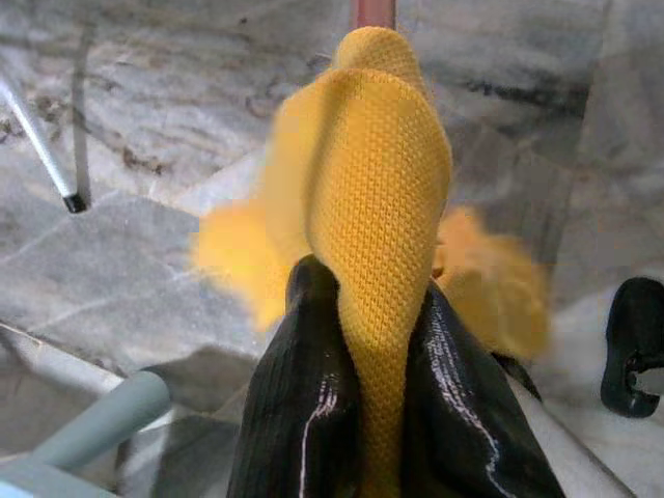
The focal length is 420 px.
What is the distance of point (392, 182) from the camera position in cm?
6.4

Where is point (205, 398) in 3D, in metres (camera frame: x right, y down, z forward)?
(-0.215, 0.251, 0.701)

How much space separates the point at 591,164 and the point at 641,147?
2.81 inches

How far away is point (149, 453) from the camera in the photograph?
724 millimetres

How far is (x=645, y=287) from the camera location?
59.4 centimetres

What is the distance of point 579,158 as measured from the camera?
622 mm

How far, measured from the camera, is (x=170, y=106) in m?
0.716

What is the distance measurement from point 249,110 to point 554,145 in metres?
0.478

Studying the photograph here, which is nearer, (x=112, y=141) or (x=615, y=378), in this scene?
(x=615, y=378)

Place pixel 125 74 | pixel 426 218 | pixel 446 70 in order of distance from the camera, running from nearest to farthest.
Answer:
1. pixel 426 218
2. pixel 446 70
3. pixel 125 74

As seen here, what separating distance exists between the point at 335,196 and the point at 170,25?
80.5 centimetres

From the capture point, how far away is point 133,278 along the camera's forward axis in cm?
72.1

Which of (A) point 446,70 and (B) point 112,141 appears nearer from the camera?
(A) point 446,70

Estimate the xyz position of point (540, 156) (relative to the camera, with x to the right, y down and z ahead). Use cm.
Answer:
(30.6, -13.8, 63.0)

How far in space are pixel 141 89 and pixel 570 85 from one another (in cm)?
69.2

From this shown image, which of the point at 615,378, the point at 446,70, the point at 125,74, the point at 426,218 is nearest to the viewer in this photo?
the point at 426,218

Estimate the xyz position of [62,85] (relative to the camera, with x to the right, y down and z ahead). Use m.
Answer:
(-0.486, -0.290, 0.749)

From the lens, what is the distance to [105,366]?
0.733 metres

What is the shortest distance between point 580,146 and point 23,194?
0.939 meters

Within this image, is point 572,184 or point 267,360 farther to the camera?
point 572,184

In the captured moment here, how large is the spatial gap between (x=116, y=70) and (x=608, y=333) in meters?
0.900

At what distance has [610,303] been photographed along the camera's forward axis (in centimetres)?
61.4

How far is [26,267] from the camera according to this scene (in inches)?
29.92
